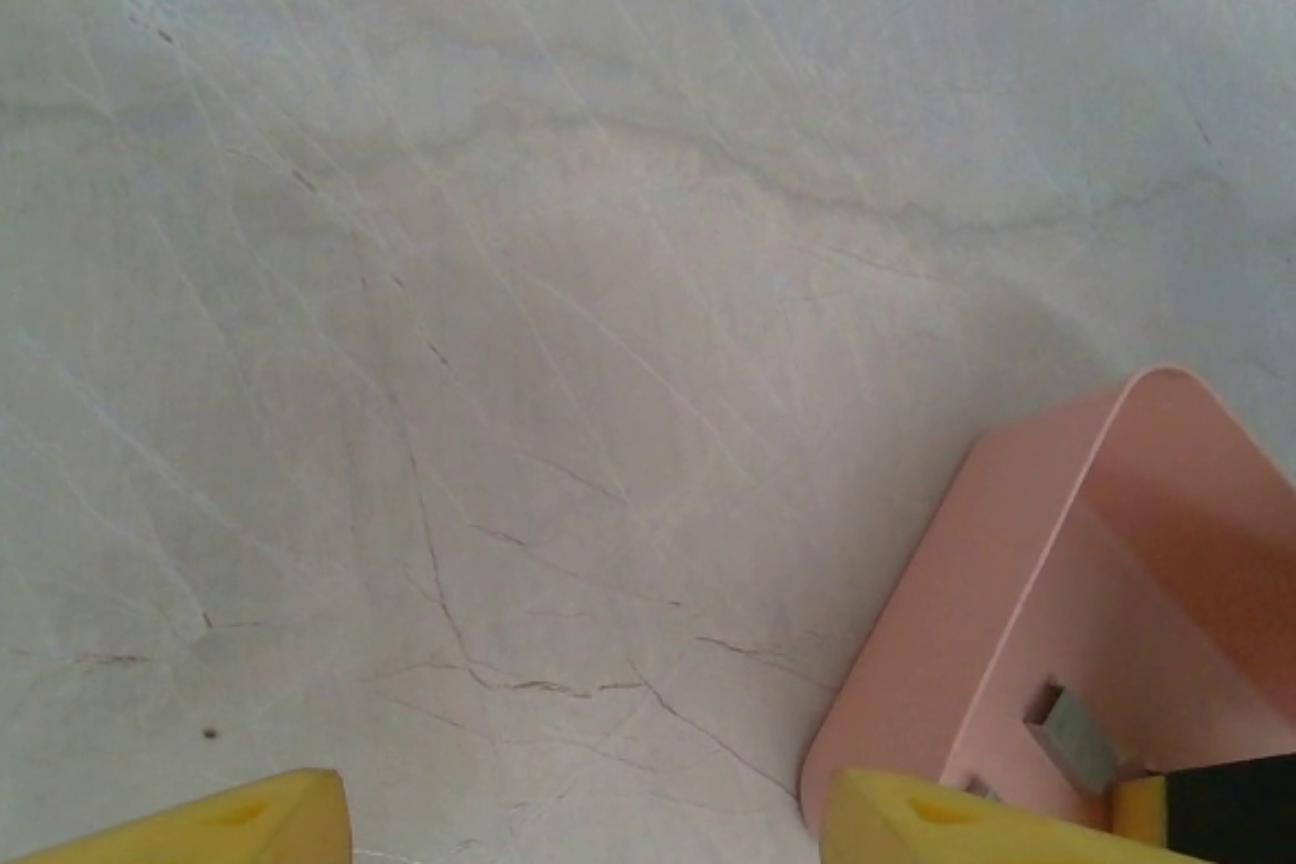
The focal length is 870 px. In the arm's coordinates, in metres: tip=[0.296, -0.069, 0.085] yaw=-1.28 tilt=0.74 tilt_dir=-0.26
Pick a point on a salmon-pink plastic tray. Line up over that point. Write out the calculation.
Salmon-pink plastic tray: pixel (1107, 552)
Where the gripper would land: (419, 741)
Gap right in the picture ≈ 0.184 m
Gap up in the picture ≈ 0.038 m
Picture right, in the arm's axes = (cos(yaw), sin(yaw)) = (cos(-1.28), sin(-1.28)) = (0.287, -0.958)
Picture up, in the arm's axes = (-sin(yaw), cos(yaw)) = (0.958, 0.287)
Move = gap right × picture right + gap up × picture up = 0.184 × (0.287, -0.958) + 0.038 × (0.958, 0.287) = (0.089, -0.165) m
Goal = tip + move = (0.296, -0.069) + (0.089, -0.165) = (0.385, -0.234) m
Distance to move = √(0.089² + (-0.165)²) = 0.187 m
Lined up already (within 0.02 m)? 0.187 ≥ 0.02, so no
